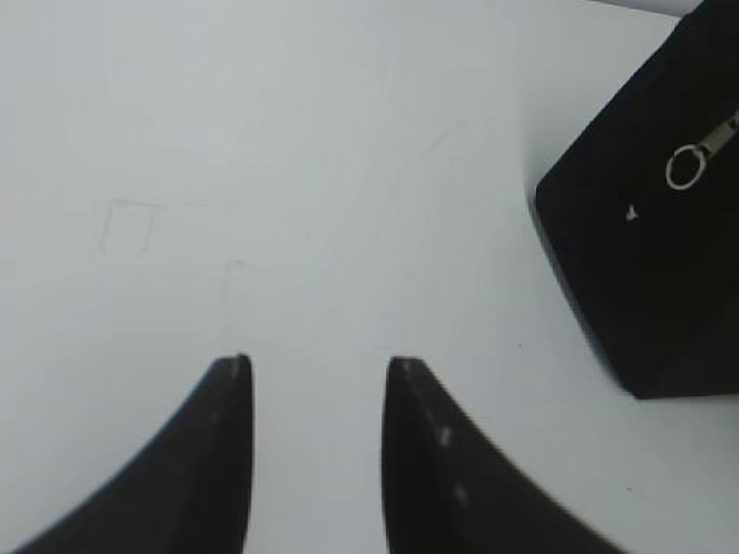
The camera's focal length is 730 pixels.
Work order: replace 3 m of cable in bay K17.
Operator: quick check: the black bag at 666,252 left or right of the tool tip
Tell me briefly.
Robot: Right, that's it.
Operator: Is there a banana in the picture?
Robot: No, there is no banana in view.
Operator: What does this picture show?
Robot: A pale, mostly bare surface with a black bag-like item with a metal ring at the upper right, and two dark gripper fingers at the bottom.
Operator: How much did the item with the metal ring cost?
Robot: The photo can't tell.
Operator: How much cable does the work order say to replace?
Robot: The work order says to replace 3 m of cable.
